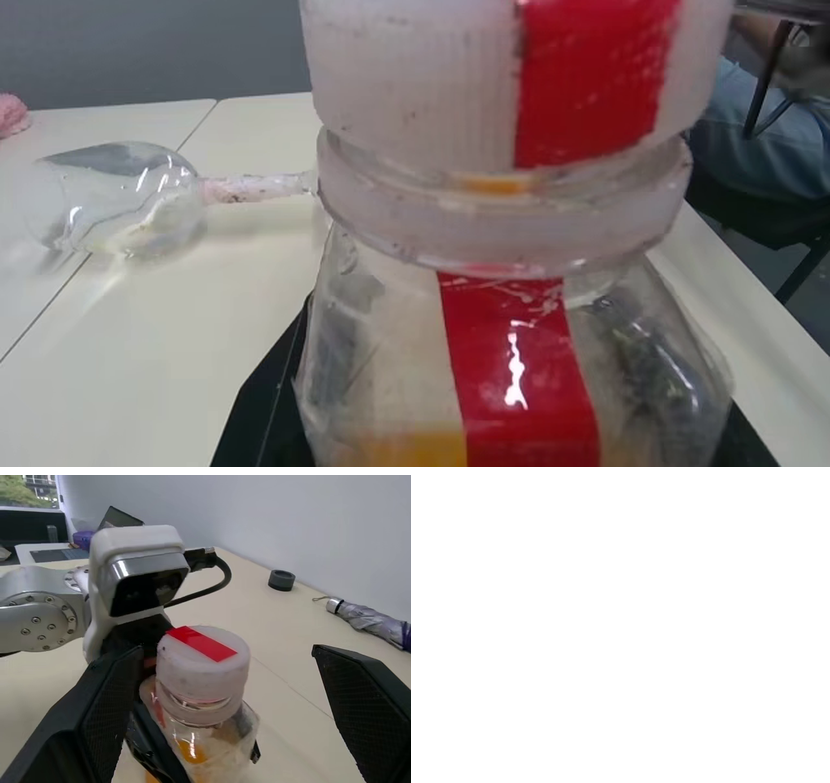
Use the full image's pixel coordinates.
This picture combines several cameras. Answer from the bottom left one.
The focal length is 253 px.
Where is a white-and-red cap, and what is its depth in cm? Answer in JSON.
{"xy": [202, 652], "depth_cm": 10.6}
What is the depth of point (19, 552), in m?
0.974
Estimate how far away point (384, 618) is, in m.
0.502
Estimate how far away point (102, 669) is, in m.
0.075
